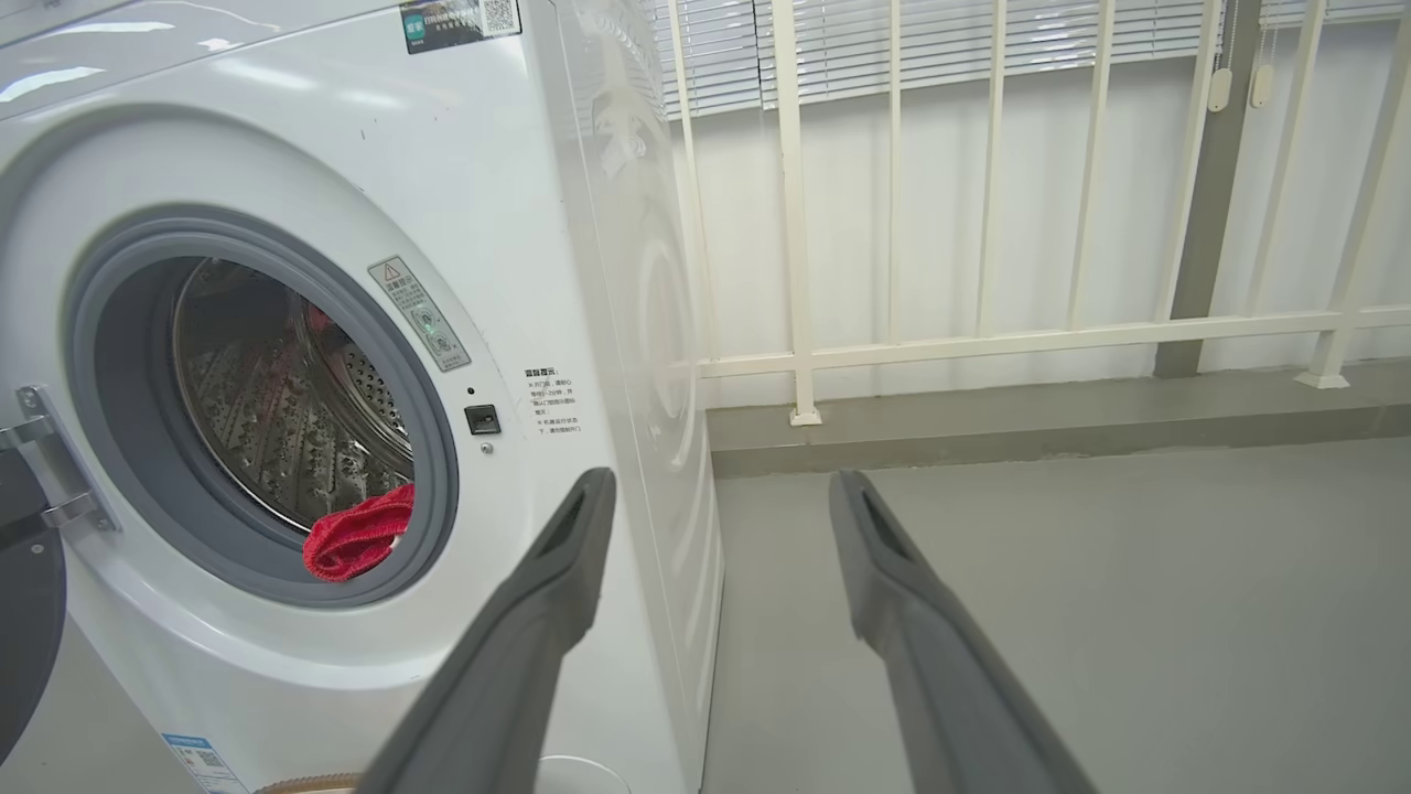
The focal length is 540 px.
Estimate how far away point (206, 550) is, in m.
0.454
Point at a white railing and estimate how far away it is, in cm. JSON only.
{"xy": [991, 332], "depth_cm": 114.1}
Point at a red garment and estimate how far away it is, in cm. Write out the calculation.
Position in the image: (357, 535)
Edge pixels: (352, 508), (376, 566)
Size in pixels = sqrt((376 - 352)**2 + (566 - 508)**2) = 63 px
Physical size ~ 5.4 cm
Depth = focal length * physical size / size in pixels = 540 * 5.4 / 63 = 46.3 cm
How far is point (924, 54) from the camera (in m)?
0.997
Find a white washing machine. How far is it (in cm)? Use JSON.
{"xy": [530, 167], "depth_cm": 30.0}
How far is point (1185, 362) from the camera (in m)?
1.177
